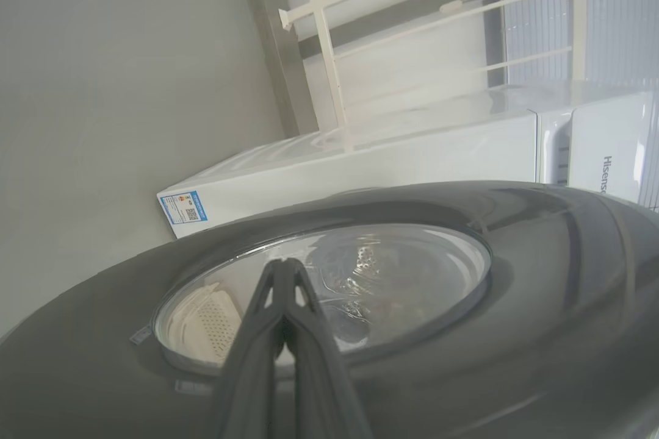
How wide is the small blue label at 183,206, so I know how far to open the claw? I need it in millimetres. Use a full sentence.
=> Width-wise, the small blue label at 183,206 comes in at 67 mm.
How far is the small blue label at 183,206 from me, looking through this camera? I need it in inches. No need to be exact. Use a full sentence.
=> From where the picture was taken, the small blue label at 183,206 is about 25 in away.
